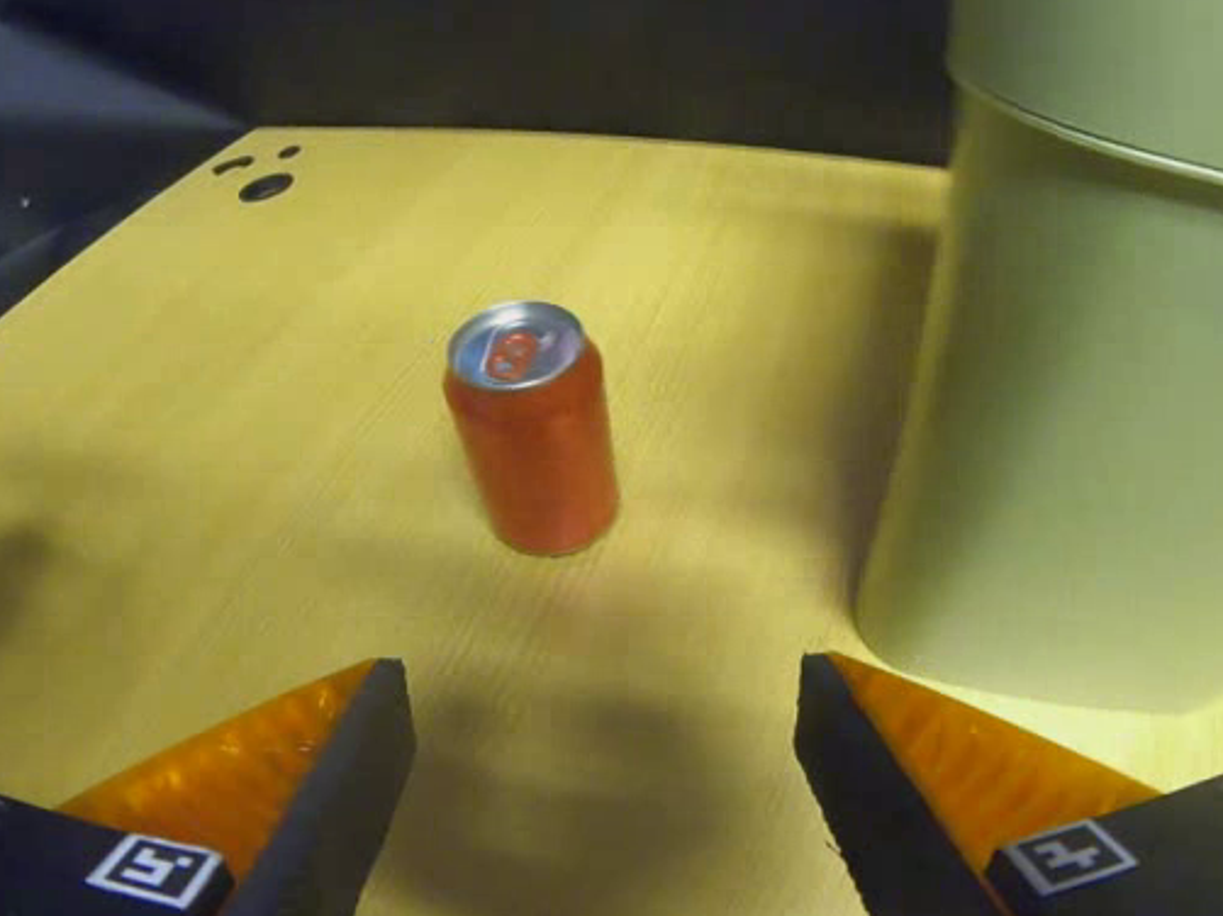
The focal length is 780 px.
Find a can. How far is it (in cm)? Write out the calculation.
Position in the image: (529, 405)
Endpoints: (462, 437), (607, 419)
Size in the image = sqrt((607 - 462)**2 + (437 - 419)**2) = 146 px
Real size ~ 5.6 cm
Distance = focal length * real size / size in the image = 780 * 5.6 / 146 = 29.9 cm
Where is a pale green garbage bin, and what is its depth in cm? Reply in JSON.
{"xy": [1158, 308], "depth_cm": 13.0}
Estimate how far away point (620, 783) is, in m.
0.250
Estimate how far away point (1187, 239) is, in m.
0.117
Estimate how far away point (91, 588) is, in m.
0.336
